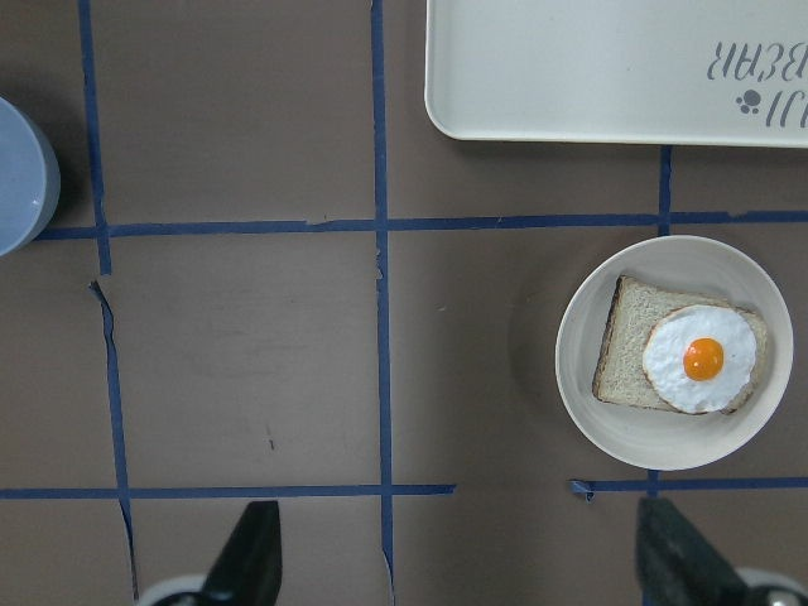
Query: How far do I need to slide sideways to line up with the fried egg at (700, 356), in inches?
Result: 9.0 right
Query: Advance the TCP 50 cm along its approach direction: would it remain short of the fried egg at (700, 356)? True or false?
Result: false
